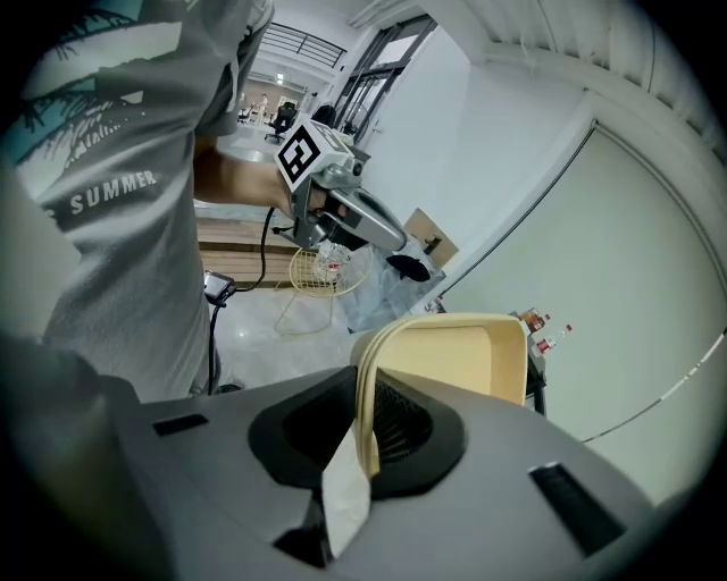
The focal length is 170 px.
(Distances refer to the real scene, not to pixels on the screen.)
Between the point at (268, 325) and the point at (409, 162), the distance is 6.8 ft.
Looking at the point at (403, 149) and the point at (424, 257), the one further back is the point at (403, 149).
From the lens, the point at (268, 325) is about 4.0 ft away.
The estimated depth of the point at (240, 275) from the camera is 4.0 ft.
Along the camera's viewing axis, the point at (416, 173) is 5.0 ft out.
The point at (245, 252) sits 4.5 ft from the camera.
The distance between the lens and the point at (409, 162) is 5.2 ft.
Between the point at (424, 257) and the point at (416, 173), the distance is 3.1 ft.
